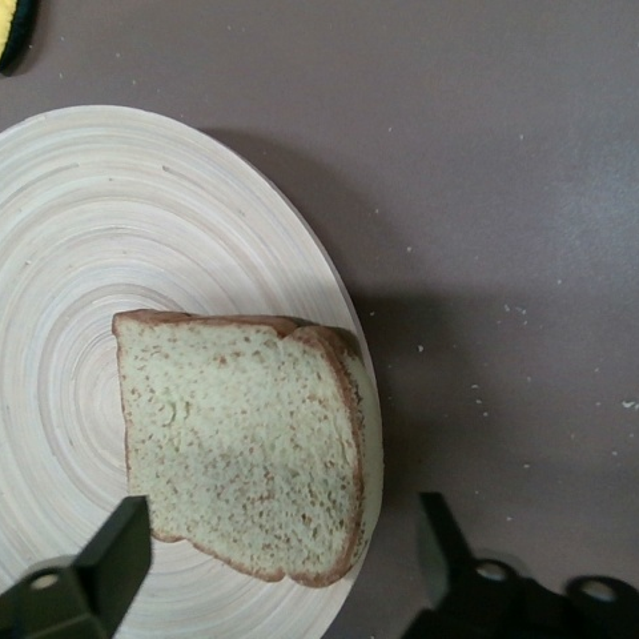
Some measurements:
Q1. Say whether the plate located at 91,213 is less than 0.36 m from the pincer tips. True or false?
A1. true

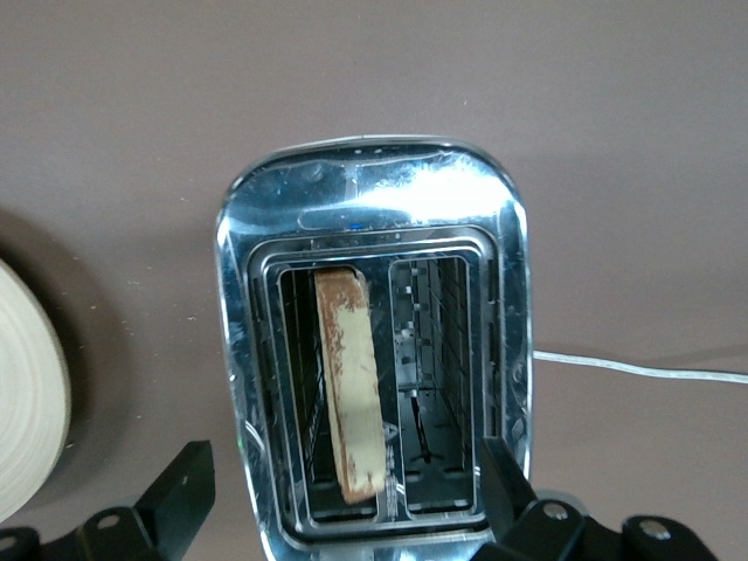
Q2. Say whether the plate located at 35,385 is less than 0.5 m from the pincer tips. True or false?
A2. true

